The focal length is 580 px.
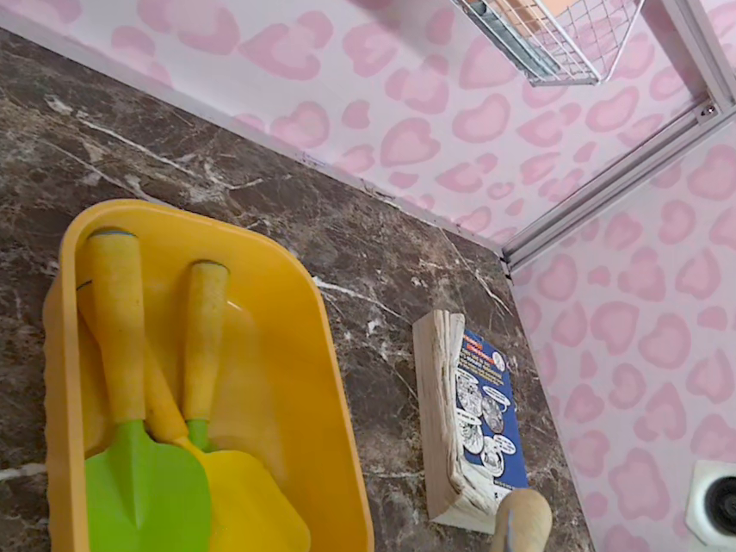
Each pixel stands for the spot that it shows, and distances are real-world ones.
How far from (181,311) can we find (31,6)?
251mm

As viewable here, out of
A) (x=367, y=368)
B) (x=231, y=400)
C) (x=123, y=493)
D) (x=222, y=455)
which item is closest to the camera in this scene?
(x=123, y=493)

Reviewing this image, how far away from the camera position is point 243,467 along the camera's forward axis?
380 millimetres

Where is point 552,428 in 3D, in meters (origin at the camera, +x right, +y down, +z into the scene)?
(0.238, 0.185, 0.708)

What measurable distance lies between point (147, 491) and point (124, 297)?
0.102 m

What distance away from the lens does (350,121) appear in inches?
25.58

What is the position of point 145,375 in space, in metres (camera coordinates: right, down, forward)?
(-0.126, 0.057, 0.378)

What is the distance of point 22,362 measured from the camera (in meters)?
0.366

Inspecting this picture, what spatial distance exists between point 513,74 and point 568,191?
254mm

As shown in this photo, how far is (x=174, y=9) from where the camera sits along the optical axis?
527 millimetres

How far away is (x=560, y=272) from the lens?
860 millimetres

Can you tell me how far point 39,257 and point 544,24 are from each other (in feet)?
1.114

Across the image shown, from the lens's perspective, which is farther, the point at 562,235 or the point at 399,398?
the point at 562,235

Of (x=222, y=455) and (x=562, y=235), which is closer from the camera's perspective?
(x=222, y=455)

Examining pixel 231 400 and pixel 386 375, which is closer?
pixel 231 400

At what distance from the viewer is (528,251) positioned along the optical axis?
0.884m

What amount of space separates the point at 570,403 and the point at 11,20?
2.348 ft

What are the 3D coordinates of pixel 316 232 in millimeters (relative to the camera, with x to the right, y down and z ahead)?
(-44, -37, 589)

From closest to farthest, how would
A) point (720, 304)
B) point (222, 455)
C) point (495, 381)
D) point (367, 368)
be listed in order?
1. point (222, 455)
2. point (367, 368)
3. point (495, 381)
4. point (720, 304)

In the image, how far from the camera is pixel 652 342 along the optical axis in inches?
28.79

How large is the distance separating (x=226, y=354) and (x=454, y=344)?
0.228 meters

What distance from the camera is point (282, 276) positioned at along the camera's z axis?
45.0cm

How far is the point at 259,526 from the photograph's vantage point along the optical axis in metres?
0.363
